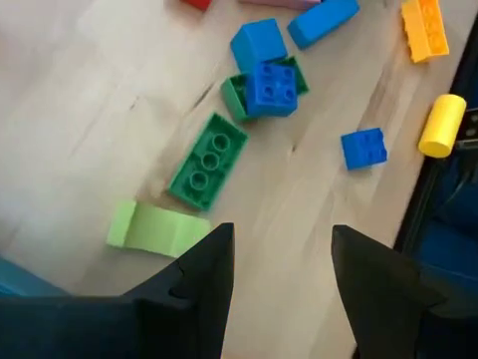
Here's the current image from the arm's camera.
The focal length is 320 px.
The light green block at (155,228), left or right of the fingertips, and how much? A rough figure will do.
Left: 3 inches.
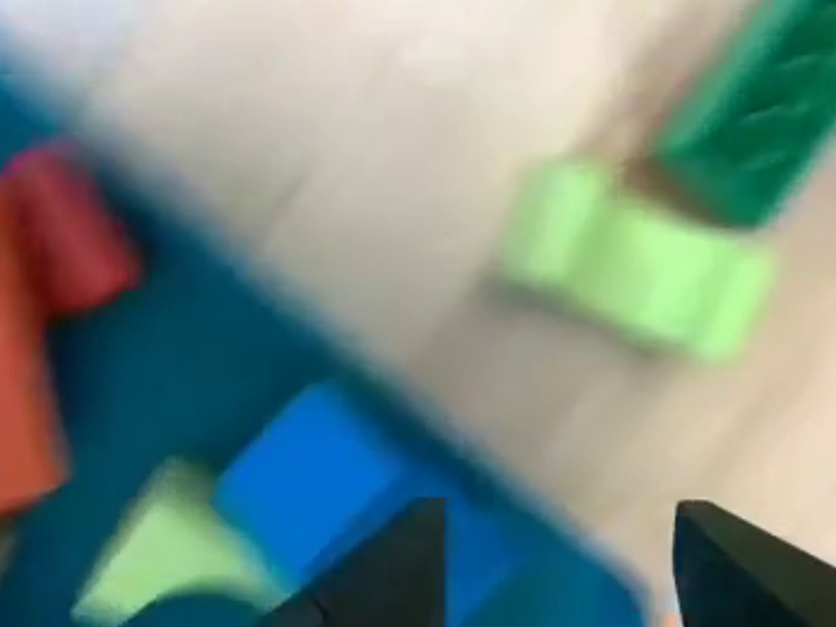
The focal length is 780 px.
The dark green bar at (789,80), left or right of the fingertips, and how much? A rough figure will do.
Right: 3 inches.
